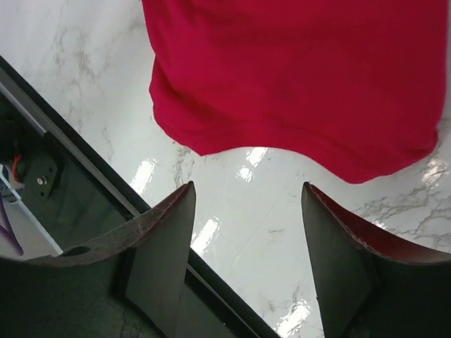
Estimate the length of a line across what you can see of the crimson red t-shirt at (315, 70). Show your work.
True span ≈ 22.3 cm
Edges: (153, 70), (445, 70)
Apparent span = 445 − 153 = 292 px
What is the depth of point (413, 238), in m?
0.21
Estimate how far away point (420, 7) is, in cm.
17.6
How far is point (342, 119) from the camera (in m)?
0.20
